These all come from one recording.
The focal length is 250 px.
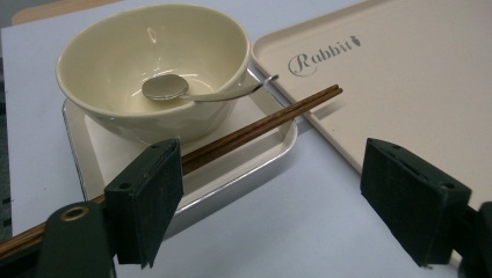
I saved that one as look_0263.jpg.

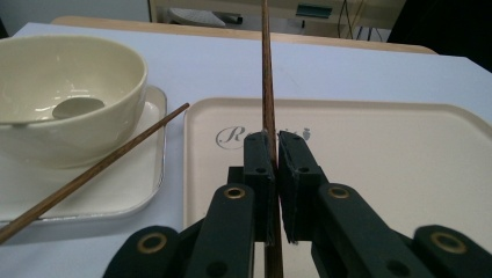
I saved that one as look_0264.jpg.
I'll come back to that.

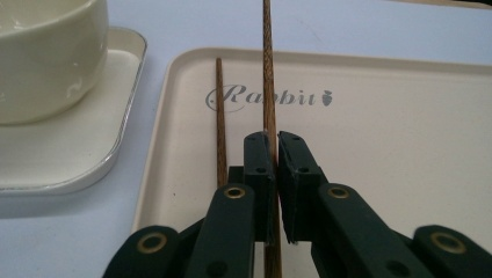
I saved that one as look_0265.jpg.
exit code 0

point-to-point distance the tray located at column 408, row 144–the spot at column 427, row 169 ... 0.9 inches
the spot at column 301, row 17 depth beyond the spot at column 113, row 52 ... 3.9 inches
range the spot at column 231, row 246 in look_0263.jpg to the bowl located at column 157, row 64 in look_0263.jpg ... 6.3 inches
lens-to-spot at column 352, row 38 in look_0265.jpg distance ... 11.1 inches
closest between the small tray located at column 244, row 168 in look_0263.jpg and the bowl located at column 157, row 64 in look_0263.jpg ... The small tray
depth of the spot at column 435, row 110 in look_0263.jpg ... 8.7 inches
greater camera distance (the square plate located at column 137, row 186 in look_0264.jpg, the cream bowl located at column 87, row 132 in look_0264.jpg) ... The square plate
